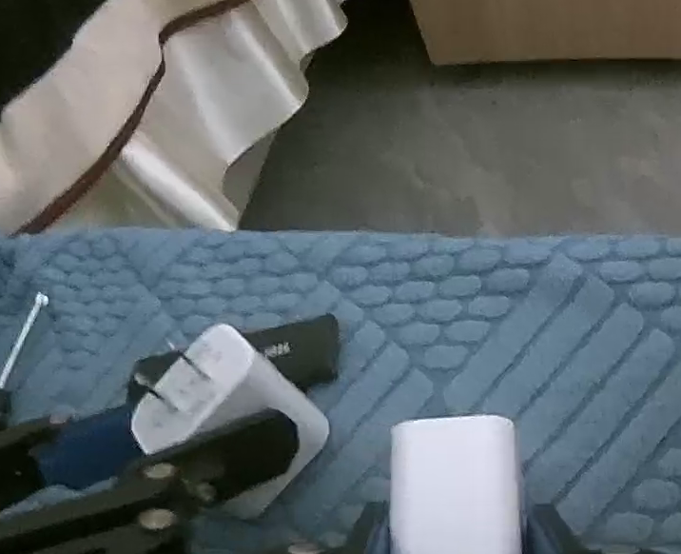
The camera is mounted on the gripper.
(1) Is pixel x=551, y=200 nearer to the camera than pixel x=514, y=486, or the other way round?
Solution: Pixel x=514, y=486
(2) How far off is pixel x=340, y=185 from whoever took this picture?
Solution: Around 34.7 inches
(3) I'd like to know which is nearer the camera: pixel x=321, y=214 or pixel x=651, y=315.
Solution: Pixel x=651, y=315
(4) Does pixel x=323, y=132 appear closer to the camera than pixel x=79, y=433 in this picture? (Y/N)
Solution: N
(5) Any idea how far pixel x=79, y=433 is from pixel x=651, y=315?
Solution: Around 7.0 inches
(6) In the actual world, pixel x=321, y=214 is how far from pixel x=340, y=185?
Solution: Around 1.9 inches
